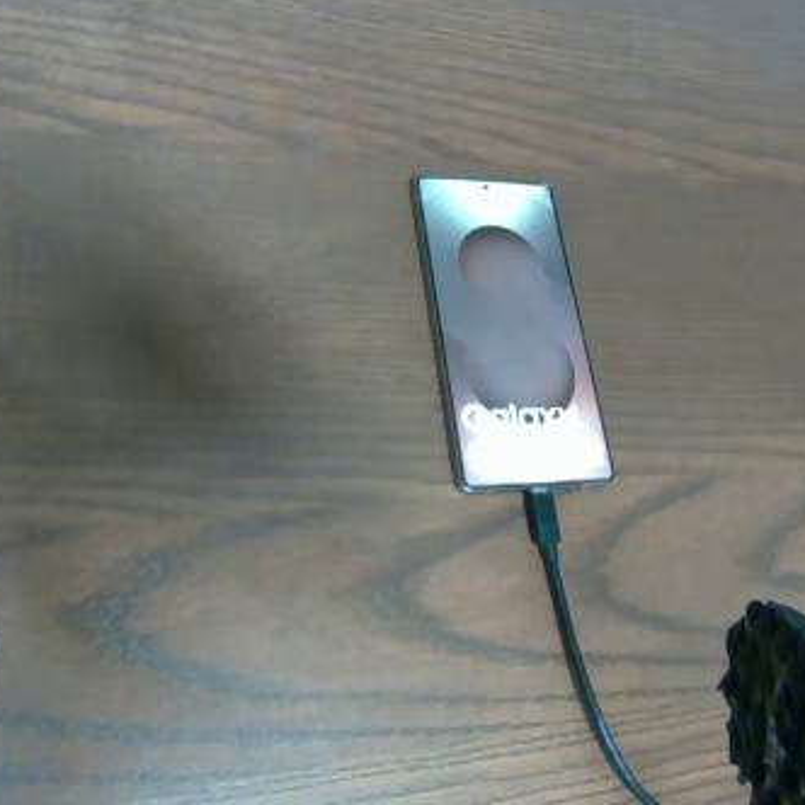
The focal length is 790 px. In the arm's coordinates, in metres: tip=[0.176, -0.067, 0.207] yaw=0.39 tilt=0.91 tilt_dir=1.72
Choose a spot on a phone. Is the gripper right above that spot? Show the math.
Phone: pixel (515, 372)
Going straight down, the gripper lands at: (178, 696)
Error right in the image ≈ 0.140 m
Error up in the image ≈ 0.144 m
Image right, in the arm's axes = (cos(yaw), sin(yaw)) = (cos(0.39), sin(0.39)) = (0.925, 0.380)
Image up, in the arm's axes = (-sin(yaw), cos(yaw)) = (-0.380, 0.925)
Move = error right × image right + error up × image up = 0.140 × (0.925, 0.380) + 0.144 × (-0.380, 0.925) = (0.075, 0.186) m
Target = tip + move = (0.176, -0.067) + (0.075, 0.186) = (0.251, 0.119) m
Length of the move = √(0.075² + 0.186²) = 0.201 m
Lined up (within 0.02 m)? 0.201 ≥ 0.02, so no
